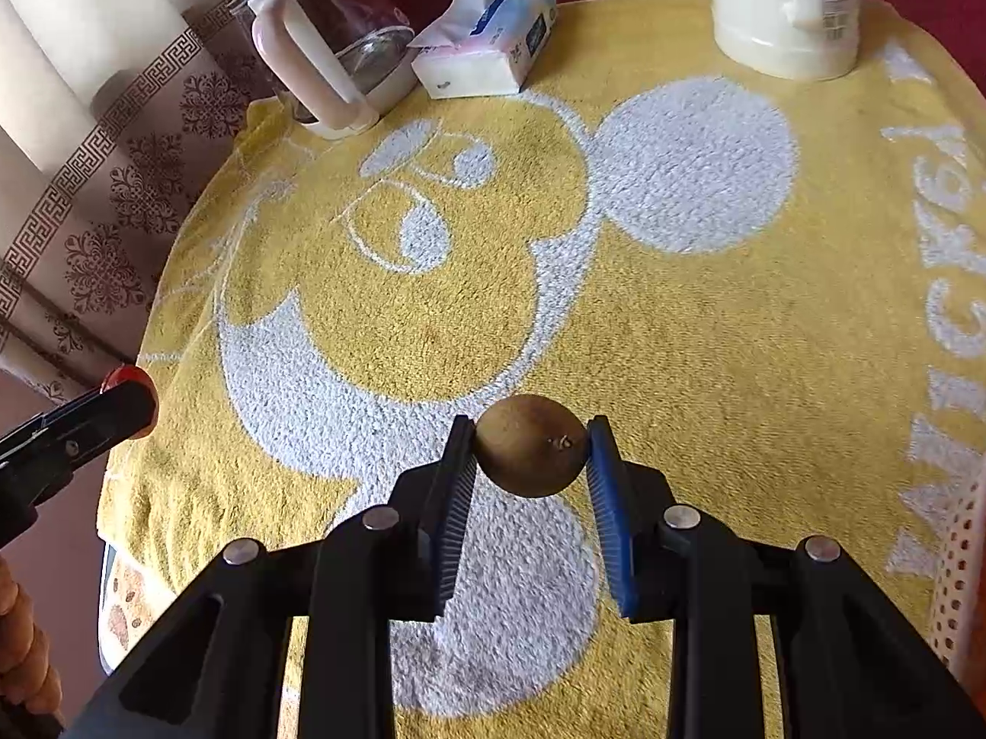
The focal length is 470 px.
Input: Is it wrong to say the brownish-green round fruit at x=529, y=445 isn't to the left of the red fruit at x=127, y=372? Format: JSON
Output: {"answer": "no"}
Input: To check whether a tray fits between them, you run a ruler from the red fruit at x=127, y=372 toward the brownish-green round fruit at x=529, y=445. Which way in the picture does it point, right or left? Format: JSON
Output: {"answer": "right"}
